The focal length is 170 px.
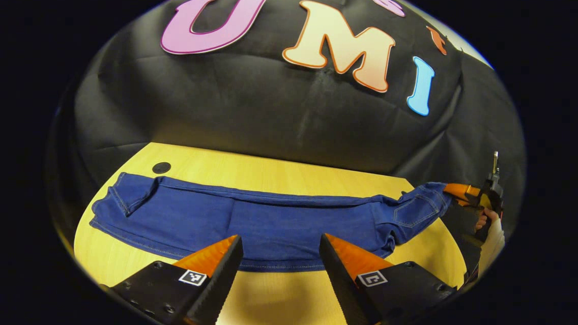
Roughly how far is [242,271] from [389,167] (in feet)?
2.005

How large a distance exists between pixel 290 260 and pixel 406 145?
1.854 feet

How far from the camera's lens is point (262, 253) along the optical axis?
0.222 meters

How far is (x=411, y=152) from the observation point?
0.505m

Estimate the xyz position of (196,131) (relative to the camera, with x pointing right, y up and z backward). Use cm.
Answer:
(-27.3, 10.8, -41.8)

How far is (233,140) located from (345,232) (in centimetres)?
40.2

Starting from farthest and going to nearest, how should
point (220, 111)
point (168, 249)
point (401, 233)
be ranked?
point (220, 111)
point (401, 233)
point (168, 249)

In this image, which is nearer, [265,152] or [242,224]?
[242,224]

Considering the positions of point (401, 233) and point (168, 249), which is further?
point (401, 233)

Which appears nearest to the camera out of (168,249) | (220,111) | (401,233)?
(168,249)

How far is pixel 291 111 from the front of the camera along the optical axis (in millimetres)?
409

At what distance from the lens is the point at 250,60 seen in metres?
0.308

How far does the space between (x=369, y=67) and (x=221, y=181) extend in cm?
52.1

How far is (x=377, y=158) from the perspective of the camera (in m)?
0.523

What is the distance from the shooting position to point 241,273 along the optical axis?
0.599 feet

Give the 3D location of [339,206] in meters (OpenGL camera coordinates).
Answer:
(0.122, -0.120, -0.366)

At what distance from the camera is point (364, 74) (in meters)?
0.349

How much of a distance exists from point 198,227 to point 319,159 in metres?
0.410

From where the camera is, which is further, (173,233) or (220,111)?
(220,111)

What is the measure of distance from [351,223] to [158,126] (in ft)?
2.055

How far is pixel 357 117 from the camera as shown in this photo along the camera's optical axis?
427 mm

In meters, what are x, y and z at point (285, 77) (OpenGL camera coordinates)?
(-0.007, 0.237, -0.349)

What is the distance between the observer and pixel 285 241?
0.832 ft
